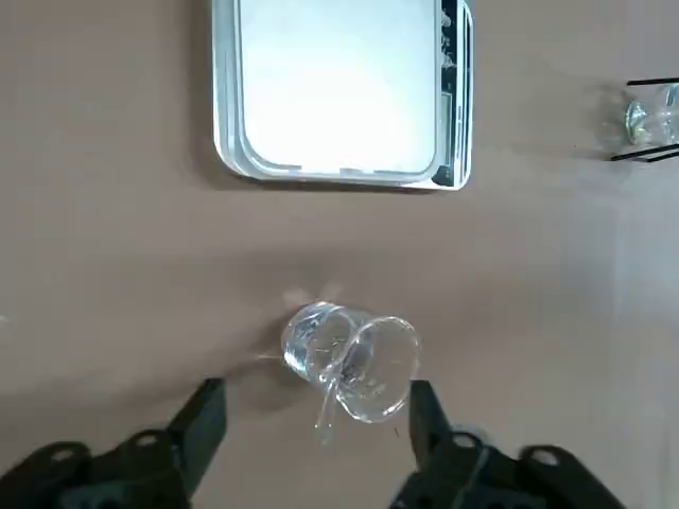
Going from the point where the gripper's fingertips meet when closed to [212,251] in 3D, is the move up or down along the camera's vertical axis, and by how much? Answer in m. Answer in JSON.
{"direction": "up", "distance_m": 0.056}

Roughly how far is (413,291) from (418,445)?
0.210 m

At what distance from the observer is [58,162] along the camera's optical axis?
19.5cm

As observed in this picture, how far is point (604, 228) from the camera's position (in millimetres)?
498

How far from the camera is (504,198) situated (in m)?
0.386

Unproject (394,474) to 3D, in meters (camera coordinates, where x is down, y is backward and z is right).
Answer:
(0.174, -0.331, 0.043)

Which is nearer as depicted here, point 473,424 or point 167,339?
point 167,339

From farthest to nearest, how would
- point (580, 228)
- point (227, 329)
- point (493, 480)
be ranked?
point (580, 228)
point (227, 329)
point (493, 480)

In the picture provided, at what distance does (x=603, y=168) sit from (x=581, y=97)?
3.66 inches

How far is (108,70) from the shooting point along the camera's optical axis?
0.203 meters

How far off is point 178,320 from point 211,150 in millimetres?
98

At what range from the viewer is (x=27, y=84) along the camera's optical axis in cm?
18.6

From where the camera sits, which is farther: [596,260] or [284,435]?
[596,260]

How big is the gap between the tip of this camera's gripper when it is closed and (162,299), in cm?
11.7

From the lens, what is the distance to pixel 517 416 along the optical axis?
1.387 feet

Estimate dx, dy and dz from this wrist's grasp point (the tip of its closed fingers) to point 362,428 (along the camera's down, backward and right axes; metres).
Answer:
(0.076, -0.153, 0.024)

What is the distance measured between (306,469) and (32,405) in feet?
0.557

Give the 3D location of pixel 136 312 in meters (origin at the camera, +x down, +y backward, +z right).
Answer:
(0.028, -0.218, -0.109)

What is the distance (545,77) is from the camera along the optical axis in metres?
0.410

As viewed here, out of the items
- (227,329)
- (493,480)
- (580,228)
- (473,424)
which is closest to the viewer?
(493,480)

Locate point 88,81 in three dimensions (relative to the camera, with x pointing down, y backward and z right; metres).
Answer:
(-0.088, -0.199, -0.123)

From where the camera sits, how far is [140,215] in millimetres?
216

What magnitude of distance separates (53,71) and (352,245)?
0.192 meters

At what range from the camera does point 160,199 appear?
0.221m

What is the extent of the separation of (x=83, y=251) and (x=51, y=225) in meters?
0.018

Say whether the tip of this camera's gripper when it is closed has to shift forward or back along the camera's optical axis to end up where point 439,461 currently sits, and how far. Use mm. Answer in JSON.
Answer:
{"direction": "back", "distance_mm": 63}
